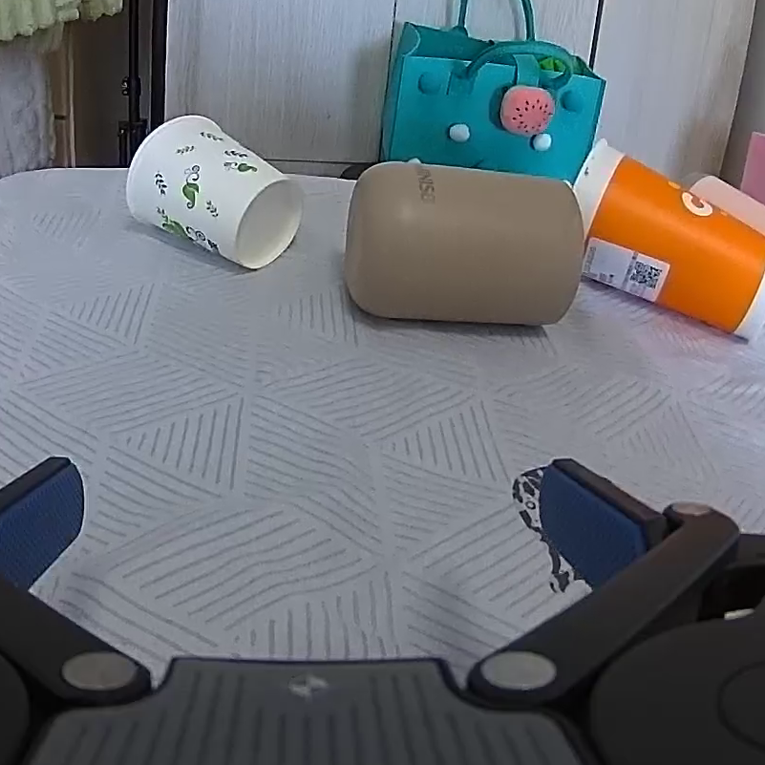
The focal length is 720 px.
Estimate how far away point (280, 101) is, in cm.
107.6
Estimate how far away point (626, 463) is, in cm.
26.6
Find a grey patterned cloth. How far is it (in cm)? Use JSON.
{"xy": [303, 469], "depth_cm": 25.1}
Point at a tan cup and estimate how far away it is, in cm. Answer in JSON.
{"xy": [440, 241], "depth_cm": 31.3}
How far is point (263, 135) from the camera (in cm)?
110.0
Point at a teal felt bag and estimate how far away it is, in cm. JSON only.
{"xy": [451, 81], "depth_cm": 88.3}
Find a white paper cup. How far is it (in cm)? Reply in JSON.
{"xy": [191, 184], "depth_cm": 36.9}
